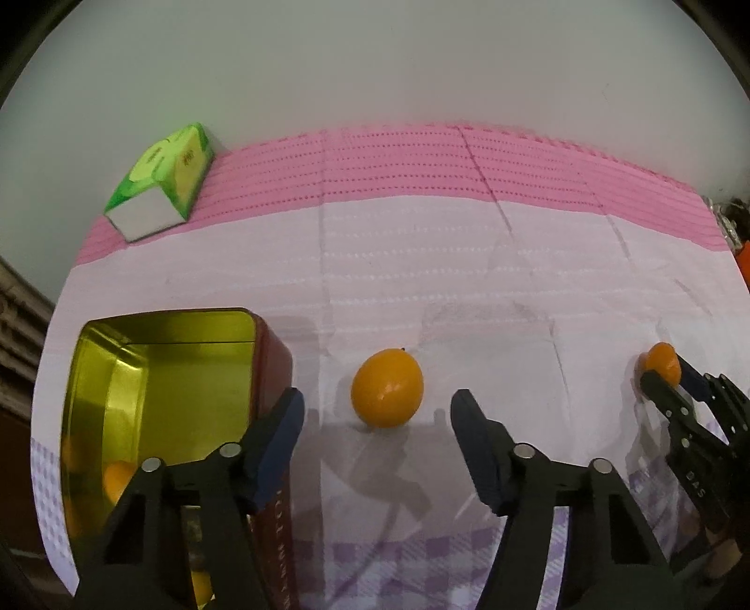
How far does the camera sit from the green tissue box in cm? Just the number.
Answer: 19.2
How far does the camera sit from the pink mat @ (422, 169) in cm? Just the number.
Answer: 25.2
How far does the camera sit from the smooth orange fruit in cm? Just the number.
Answer: 13.0
How far does the camera sit from the gold-lined red tin in cm? Just the number.
Answer: 16.7
Give me the width of the smooth orange fruit, please. In cm, please. Just the number.
Answer: 3.6
